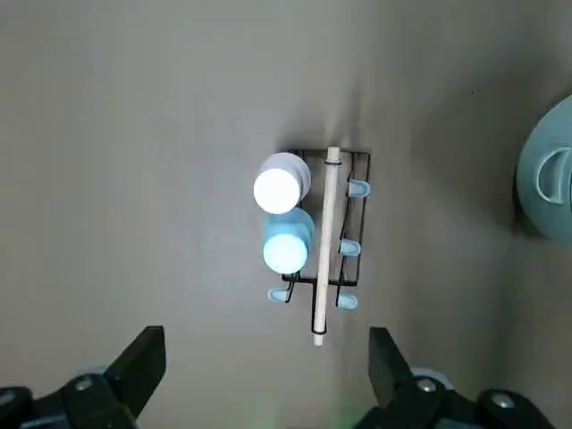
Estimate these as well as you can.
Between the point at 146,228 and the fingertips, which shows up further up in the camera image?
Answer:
the point at 146,228
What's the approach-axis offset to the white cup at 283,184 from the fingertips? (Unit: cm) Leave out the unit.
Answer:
26.8
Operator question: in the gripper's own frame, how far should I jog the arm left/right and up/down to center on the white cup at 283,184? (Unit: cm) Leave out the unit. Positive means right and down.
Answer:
(-0.1, -5.9)
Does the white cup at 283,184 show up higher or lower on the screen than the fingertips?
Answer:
higher
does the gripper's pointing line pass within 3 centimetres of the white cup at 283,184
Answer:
no
